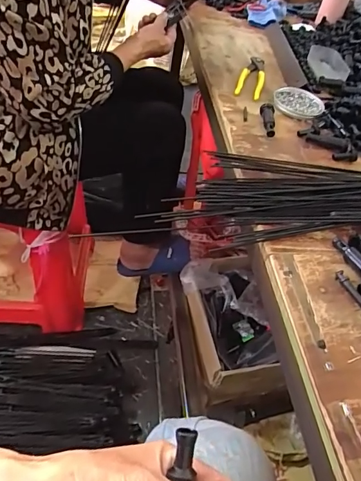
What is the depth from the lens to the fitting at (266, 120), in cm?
67.2
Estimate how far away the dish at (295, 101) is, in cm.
74.8
